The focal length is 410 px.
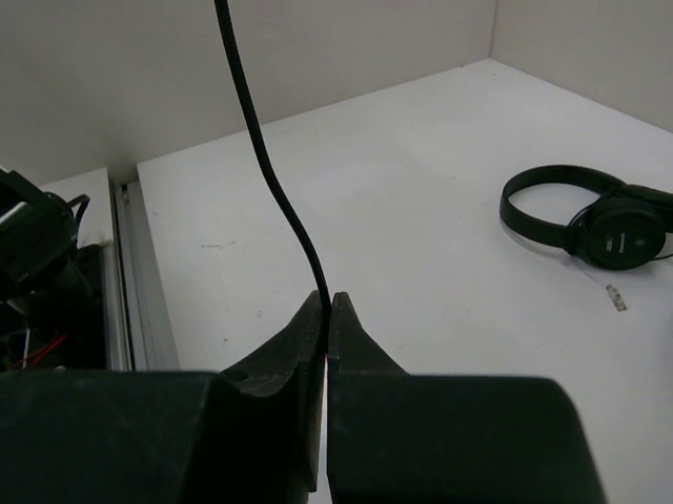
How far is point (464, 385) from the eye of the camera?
0.03 metres

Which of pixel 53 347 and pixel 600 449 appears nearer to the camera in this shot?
pixel 600 449

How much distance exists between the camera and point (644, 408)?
0.30m

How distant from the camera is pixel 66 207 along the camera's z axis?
362 millimetres

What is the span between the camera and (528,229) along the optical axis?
0.42m

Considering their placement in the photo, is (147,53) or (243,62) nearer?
(147,53)

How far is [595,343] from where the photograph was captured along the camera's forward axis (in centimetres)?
34.7

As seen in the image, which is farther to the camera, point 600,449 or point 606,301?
point 606,301

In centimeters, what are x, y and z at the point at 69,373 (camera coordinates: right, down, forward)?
(-2.3, 1.0, 3.4)

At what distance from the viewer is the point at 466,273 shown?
417 millimetres

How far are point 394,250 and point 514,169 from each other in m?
0.22

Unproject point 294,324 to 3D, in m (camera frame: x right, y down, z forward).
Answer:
(-0.013, 0.020, 0.109)

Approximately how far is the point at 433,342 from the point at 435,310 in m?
0.04

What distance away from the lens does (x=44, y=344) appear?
38.8cm

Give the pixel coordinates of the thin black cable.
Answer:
(263, 158)

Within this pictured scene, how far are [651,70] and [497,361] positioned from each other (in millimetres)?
500

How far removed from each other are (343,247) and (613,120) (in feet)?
1.53

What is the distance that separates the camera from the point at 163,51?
0.57 meters
